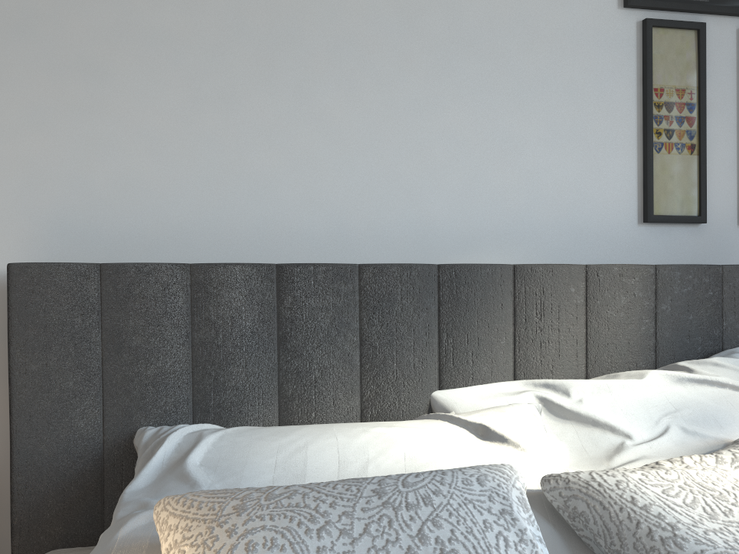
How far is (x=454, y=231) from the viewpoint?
1.60 meters

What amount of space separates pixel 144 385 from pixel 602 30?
1347mm

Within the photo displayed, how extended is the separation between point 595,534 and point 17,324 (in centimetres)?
107

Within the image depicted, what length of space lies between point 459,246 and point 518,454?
0.61 meters

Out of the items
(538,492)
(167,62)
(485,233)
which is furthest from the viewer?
(485,233)

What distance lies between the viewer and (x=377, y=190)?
157cm

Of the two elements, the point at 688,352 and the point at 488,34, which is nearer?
the point at 688,352

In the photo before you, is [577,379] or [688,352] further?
[688,352]

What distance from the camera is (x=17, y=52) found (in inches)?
56.8

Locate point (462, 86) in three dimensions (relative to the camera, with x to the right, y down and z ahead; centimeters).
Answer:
(22, -45, 161)

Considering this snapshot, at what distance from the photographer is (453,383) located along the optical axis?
1429 millimetres

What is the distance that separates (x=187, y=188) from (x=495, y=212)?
71 centimetres

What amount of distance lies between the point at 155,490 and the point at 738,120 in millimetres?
1626

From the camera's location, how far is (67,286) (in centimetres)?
130

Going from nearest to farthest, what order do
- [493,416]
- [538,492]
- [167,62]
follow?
[538,492], [493,416], [167,62]

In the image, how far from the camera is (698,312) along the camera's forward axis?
153cm

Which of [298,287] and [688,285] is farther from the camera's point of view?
[688,285]

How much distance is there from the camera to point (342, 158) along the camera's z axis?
156 cm

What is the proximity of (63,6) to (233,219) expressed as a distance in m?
0.57

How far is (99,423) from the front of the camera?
4.30ft

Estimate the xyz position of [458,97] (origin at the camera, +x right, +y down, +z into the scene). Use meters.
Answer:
(0.21, -0.42, 1.61)

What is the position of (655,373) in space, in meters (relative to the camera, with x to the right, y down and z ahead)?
(0.58, 0.20, 1.38)

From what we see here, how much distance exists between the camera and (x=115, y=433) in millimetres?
1312
